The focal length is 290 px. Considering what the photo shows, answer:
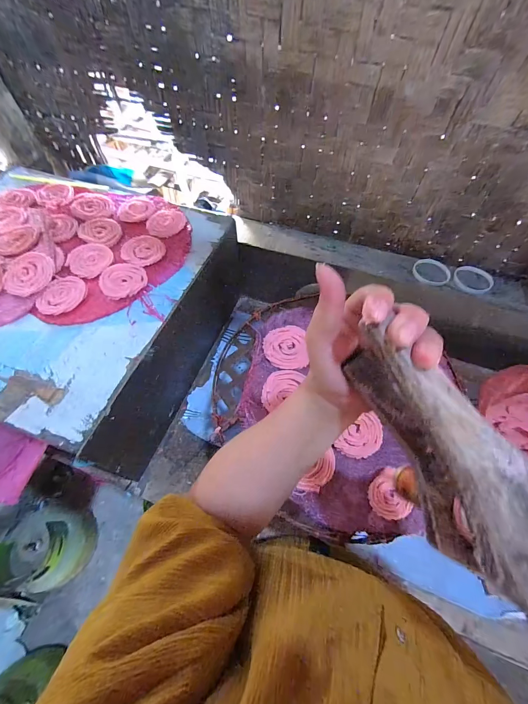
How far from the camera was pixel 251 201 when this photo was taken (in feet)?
2.70

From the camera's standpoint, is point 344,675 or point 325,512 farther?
point 325,512

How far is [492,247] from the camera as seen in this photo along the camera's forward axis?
2.262 feet

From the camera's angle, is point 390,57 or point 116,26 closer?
point 390,57

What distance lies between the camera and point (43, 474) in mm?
1208

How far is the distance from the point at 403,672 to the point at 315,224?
829 mm

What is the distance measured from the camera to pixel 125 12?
1.872 ft

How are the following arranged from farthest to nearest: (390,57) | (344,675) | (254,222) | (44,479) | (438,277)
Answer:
(44,479) > (254,222) > (438,277) > (390,57) > (344,675)

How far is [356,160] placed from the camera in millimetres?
633

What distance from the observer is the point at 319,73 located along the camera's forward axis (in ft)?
1.74

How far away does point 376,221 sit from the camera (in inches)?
29.18

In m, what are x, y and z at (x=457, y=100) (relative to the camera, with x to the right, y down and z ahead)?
(0.330, -0.429, 0.496)

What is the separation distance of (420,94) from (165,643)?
778mm

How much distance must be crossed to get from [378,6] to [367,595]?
771 millimetres

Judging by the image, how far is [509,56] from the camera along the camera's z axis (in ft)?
1.43

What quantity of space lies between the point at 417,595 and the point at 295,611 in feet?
1.34

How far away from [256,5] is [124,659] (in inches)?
32.54

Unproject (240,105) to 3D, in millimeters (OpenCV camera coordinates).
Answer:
(-51, -534, 629)

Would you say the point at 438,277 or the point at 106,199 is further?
the point at 438,277

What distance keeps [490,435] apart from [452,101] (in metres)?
0.62

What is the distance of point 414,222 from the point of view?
70.9 centimetres

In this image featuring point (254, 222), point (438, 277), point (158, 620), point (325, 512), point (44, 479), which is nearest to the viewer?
point (158, 620)

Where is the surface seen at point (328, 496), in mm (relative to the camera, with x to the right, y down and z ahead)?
(83, 185, 373)
